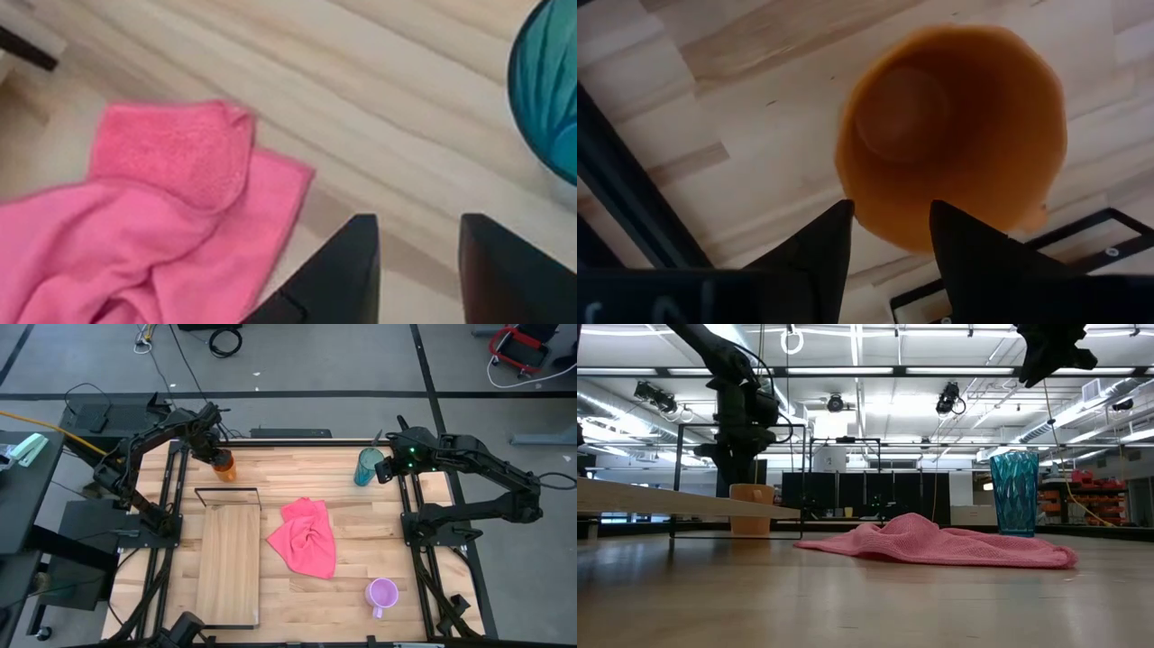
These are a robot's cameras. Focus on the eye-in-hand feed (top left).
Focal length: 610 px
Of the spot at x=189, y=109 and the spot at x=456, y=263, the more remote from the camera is the spot at x=189, y=109.
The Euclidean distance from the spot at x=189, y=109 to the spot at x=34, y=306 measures 16.8 cm.
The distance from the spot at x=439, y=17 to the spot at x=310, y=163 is 13.2 cm.
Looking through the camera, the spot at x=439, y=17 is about 39.6 cm away.
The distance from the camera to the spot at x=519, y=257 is 8.2 cm.
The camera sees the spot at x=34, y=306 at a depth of 43.9 cm.
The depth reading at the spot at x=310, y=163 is 40.9 cm.
